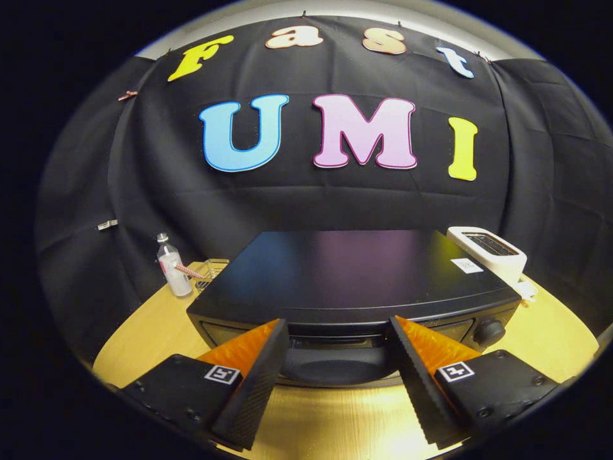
1. Say how far the white slot toaster at pixel (489, 252) is from the black toaster oven at pixel (342, 275). I need it in inches. Answer in JSON.
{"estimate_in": 11.9}
2. Answer this for the image: the white slot toaster at pixel (489, 252) closer to the camera than the black toaster oven at pixel (342, 275)? Answer in JSON.
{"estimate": false}
3. Find out if point (500, 152) is farther than 10 inches from the camera
Answer in JSON.
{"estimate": true}
4. For this image, determine the depth of the round knob at pixel (488, 332). I need it in inches. Answer in JSON.
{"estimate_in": 4.5}
5. What's the depth of point (204, 361) in this frame? I need it in inches. Answer in JSON.
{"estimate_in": 2.8}
6. Which would the camera see as farther away: point (460, 299) or point (278, 89)? Answer in JSON.
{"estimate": "point (278, 89)"}
7. depth from camera for point (495, 213)
I need it in inches. Answer in JSON.
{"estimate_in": 25.9}
8. Can you tell how far point (414, 195) is from the camera? I need it in inches. Answer in JSON.
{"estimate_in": 25.6}
